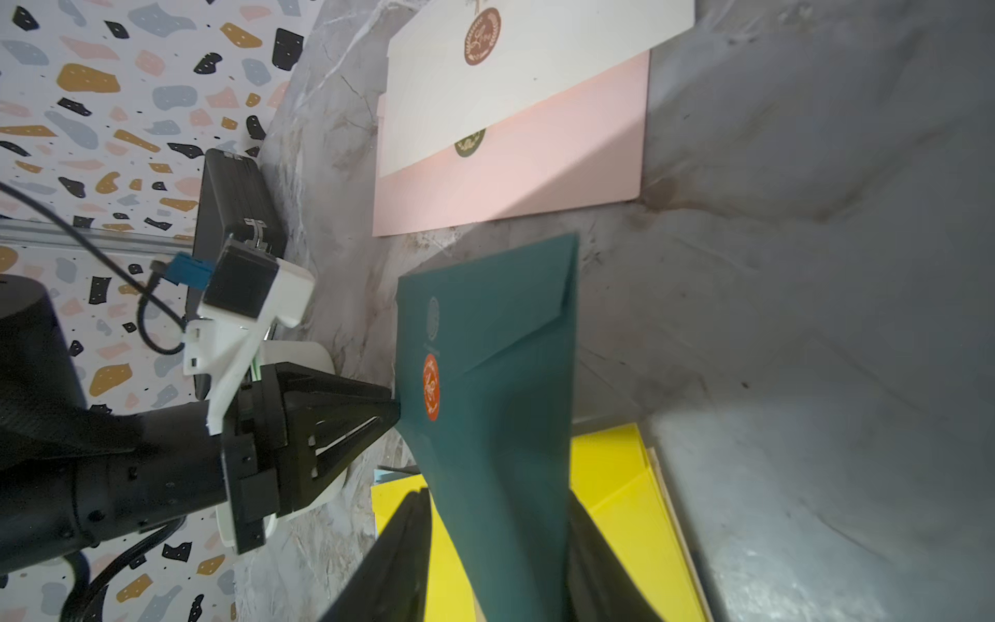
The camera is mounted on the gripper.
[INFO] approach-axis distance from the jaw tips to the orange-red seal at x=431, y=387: 0.073 meters
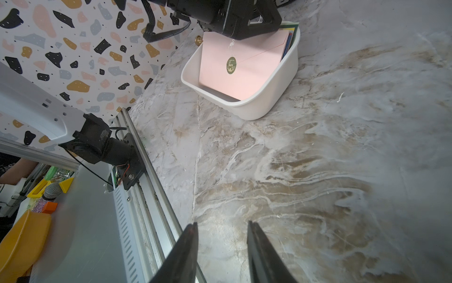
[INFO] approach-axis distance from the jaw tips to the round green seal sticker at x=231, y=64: 0.288 meters
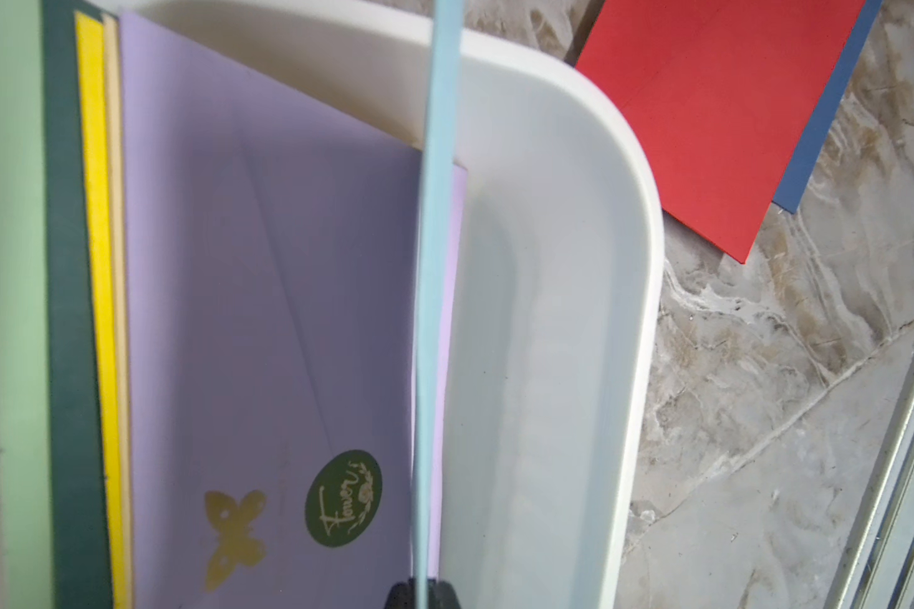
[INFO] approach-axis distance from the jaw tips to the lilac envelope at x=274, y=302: 0.038 meters
